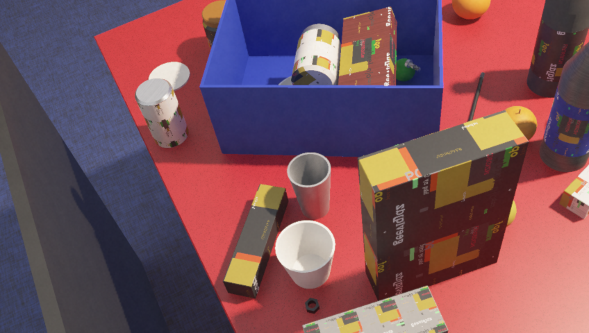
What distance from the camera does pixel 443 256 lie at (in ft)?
2.84

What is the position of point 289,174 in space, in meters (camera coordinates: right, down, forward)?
(-0.008, 0.012, 0.955)

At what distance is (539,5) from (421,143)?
712 mm

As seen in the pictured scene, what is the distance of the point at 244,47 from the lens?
124.6 cm

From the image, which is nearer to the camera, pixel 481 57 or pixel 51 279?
pixel 51 279

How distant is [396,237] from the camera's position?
78.8 centimetres

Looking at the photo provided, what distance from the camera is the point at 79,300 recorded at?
2.950 ft

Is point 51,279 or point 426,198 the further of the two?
point 51,279

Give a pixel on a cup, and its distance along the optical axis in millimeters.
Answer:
(311, 175), 1010 millimeters

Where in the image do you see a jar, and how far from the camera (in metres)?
(317, 57), 1.058 metres

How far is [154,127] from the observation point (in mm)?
1111

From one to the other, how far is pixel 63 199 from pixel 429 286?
2.234 ft

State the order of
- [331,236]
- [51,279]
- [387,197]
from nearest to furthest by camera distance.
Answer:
[387,197]
[51,279]
[331,236]

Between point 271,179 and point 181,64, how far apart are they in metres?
0.37

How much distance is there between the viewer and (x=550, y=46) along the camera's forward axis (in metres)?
1.04

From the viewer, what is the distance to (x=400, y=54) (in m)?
1.23

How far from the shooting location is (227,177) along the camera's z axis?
1.10 meters

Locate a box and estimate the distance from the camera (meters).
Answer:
(256,241), 0.964 meters

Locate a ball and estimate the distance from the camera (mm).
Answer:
(403, 71), 1154 mm

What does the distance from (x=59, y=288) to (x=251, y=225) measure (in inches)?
11.74

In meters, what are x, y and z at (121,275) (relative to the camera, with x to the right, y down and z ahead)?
(-0.398, 0.250, 1.441)
